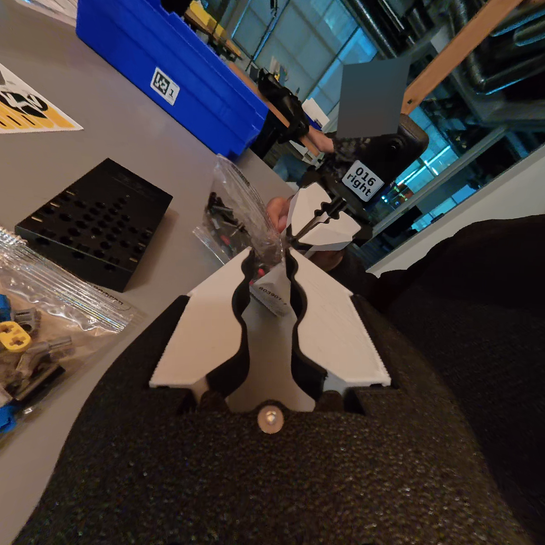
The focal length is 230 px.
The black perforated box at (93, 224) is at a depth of 14.5 cm.
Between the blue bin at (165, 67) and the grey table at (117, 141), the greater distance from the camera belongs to the blue bin.
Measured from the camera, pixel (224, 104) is 37.2 cm away.
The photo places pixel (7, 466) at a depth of 8.7 cm.
